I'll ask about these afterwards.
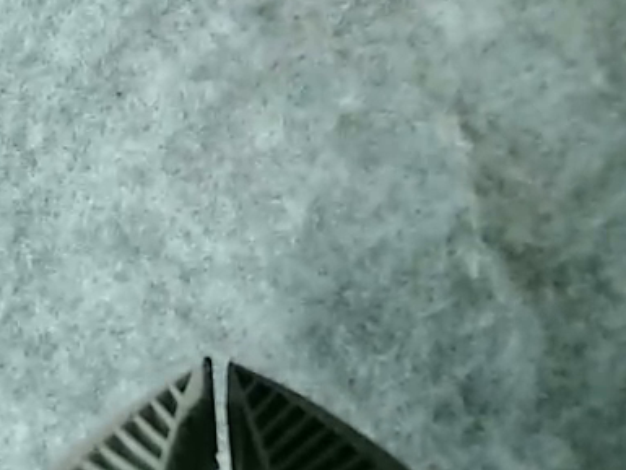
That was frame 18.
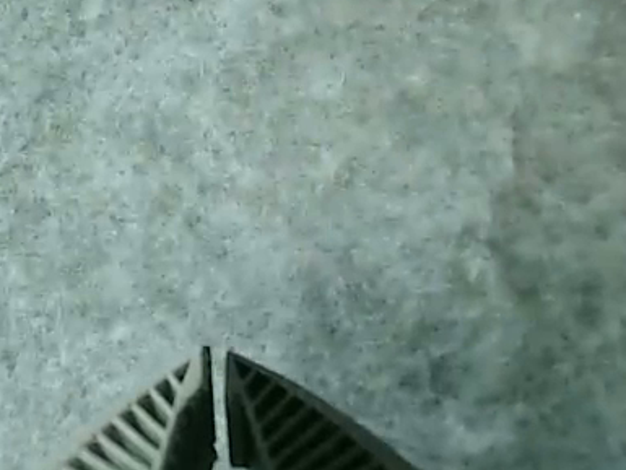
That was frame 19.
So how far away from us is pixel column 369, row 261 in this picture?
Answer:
16.2 centimetres
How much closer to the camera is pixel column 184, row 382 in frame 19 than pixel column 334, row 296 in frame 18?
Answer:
2.7 centimetres
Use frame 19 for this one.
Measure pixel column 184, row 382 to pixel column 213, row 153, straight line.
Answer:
6.8 centimetres
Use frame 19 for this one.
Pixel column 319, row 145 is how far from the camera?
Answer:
16.8 centimetres
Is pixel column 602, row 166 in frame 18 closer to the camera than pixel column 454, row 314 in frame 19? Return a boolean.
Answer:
true
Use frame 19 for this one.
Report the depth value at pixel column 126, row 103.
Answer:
17.6 centimetres
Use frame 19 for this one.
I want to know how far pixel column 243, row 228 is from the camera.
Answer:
16.6 centimetres
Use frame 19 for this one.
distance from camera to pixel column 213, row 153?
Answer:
17.1 centimetres
